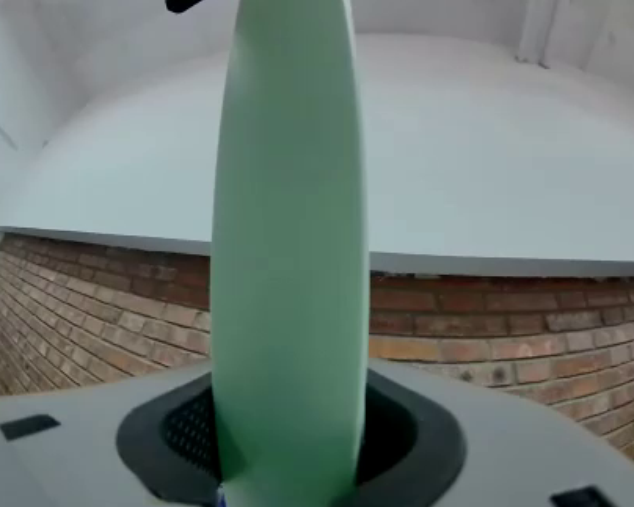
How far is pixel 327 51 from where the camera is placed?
0.239ft

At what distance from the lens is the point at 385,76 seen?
83.0cm

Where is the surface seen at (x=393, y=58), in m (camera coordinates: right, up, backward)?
(0.391, 0.937, -0.934)

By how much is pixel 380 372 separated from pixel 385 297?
497 millimetres

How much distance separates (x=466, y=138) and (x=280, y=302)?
0.79 m

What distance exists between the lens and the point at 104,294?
2.092 ft

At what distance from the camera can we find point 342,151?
0.237 feet

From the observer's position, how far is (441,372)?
1.527 ft

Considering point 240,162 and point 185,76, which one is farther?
point 185,76

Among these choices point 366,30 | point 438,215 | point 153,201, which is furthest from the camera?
point 366,30

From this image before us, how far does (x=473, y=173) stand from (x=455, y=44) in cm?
127.2

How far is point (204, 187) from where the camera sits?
60.0 centimetres

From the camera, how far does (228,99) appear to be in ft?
0.24

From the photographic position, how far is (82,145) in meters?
0.89

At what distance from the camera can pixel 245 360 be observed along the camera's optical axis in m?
0.07

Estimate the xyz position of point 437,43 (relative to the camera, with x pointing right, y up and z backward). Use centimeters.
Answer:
(75.8, 124.8, -106.4)

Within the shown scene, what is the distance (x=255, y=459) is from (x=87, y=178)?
1237 mm

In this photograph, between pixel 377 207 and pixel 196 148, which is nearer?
pixel 377 207

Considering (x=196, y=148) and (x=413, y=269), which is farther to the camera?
(x=196, y=148)

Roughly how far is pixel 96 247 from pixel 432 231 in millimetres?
1172

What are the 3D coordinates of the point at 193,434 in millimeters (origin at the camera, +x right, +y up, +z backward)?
(-41, -63, -65)

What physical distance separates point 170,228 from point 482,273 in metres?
0.78

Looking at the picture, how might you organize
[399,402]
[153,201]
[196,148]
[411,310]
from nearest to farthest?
[399,402], [411,310], [153,201], [196,148]
